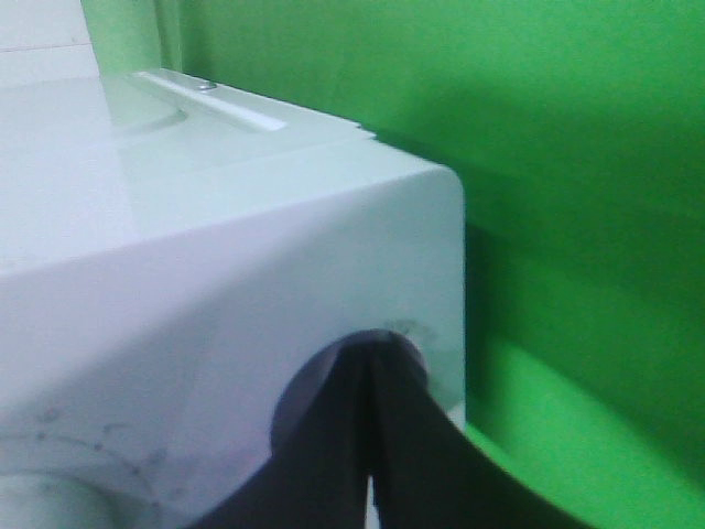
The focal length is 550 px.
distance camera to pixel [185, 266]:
0.084 m
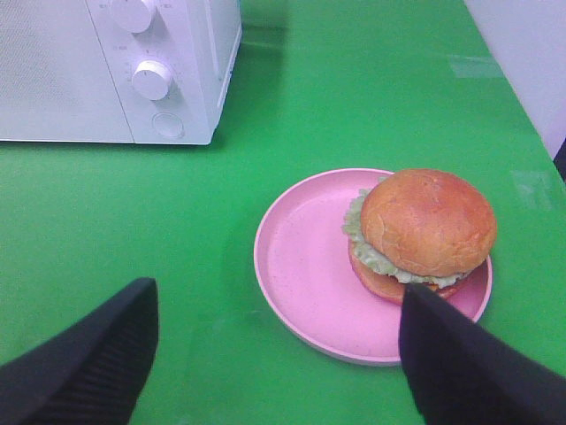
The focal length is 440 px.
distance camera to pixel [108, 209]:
0.478 m
